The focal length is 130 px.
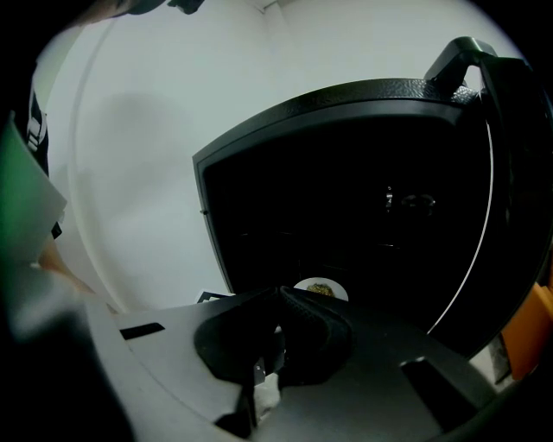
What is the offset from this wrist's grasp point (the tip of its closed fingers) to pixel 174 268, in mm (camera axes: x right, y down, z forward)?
(-317, 94, 224)

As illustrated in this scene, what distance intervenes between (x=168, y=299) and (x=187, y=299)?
0.069m

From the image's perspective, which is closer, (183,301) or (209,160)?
(209,160)

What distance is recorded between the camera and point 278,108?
102 mm

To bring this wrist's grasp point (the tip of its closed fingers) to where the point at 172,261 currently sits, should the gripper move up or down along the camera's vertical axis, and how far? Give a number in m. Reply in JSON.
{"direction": "down", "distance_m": 0.070}

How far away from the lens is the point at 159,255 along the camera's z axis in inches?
11.58

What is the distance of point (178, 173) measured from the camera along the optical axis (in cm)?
31.7

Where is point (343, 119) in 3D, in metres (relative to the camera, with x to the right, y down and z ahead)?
(0.050, -0.078, 0.079)

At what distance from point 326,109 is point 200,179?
0.739 feet

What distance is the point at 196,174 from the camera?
0.713 ft

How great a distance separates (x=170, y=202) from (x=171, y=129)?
220 mm

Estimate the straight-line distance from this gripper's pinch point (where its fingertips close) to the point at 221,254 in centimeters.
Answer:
18.2

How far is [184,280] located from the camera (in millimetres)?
358

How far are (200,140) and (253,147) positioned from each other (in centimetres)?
36.0

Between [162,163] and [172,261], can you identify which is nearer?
[162,163]

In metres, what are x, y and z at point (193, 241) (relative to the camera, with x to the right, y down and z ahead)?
(-0.275, 0.067, 0.381)

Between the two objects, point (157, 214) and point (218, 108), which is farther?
point (218, 108)

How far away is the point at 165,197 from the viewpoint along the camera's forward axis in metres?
0.298

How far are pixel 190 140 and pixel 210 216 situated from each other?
0.299 m

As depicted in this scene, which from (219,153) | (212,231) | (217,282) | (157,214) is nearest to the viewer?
(219,153)

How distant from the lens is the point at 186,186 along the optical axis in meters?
0.342

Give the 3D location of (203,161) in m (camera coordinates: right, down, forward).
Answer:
(-0.127, -0.100, 0.193)

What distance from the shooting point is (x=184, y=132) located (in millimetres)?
303

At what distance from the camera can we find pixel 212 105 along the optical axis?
34.6 centimetres

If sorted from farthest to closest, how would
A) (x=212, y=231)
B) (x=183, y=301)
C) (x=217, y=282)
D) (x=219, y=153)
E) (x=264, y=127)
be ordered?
(x=217, y=282), (x=183, y=301), (x=212, y=231), (x=219, y=153), (x=264, y=127)

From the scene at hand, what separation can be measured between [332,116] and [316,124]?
1.4cm
